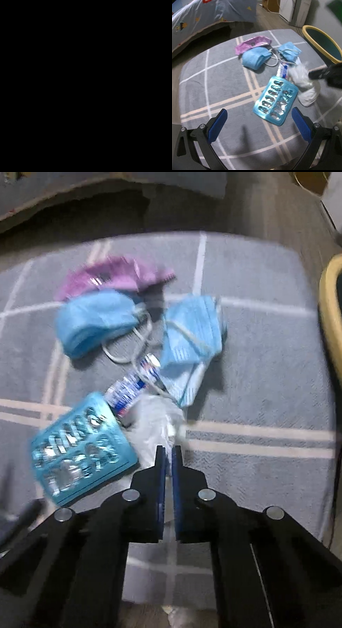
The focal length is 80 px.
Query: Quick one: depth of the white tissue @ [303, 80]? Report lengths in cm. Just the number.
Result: 17
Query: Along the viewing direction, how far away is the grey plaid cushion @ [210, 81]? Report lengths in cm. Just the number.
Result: 20
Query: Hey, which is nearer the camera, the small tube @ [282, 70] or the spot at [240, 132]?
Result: spot at [240, 132]
